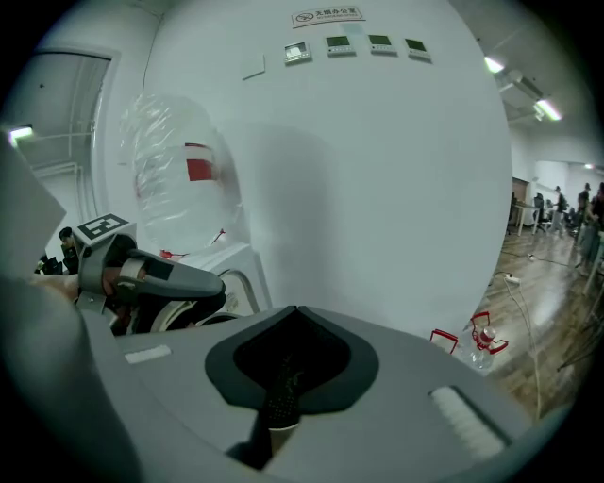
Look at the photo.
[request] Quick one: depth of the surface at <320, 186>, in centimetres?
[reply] Approx. 38.1 cm
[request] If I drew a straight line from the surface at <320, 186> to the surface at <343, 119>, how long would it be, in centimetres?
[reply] Approx. 19.6 cm
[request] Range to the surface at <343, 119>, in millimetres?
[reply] Approx. 302 mm
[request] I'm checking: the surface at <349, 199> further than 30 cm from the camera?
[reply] Yes
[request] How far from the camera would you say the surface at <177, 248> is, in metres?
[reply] Approx. 0.304 m
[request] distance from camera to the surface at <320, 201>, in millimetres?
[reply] Approx. 396 mm
